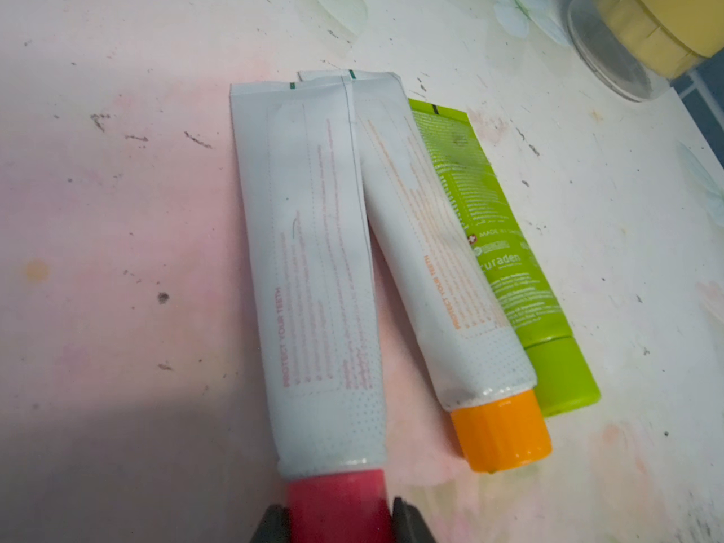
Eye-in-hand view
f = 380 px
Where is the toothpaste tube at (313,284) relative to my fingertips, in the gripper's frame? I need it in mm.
left 9, up 38, forward 38
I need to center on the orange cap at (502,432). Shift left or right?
right
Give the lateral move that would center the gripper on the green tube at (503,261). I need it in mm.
right 64
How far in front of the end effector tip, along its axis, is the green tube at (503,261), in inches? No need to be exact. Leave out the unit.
3
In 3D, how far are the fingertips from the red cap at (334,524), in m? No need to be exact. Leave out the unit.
0.01
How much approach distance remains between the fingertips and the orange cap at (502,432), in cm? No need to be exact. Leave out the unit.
2
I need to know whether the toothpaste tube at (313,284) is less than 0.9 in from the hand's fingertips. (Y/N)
N.
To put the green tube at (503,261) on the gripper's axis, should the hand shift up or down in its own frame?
up
